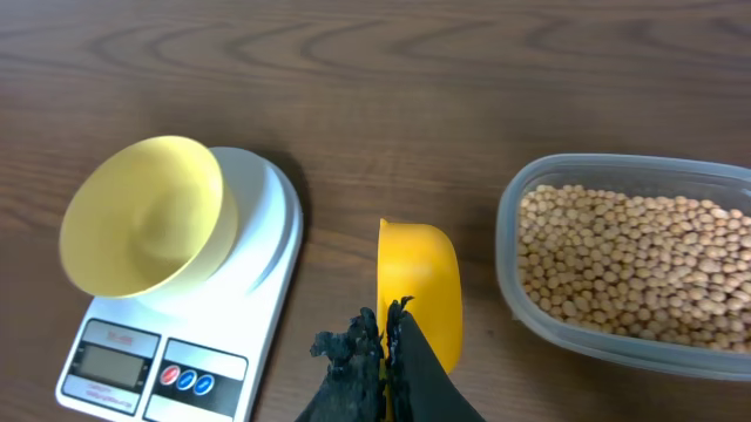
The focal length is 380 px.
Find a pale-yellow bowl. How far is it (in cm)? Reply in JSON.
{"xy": [149, 222], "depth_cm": 30.2}
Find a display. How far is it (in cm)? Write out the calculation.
Pixel: (108, 365)
Edge pixels: (107, 380), (115, 352)
Apparent size = √((115 - 107)² + (380 - 352)²) = 29 px
Actual size ≈ 2.0 cm
Depth = focal length × actual size / apparent size = 380 × 2.0 / 29 = 26.2 cm
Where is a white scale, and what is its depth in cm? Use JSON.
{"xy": [166, 362], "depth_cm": 27.2}
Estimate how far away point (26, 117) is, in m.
0.442
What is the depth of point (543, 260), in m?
0.225
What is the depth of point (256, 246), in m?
0.282
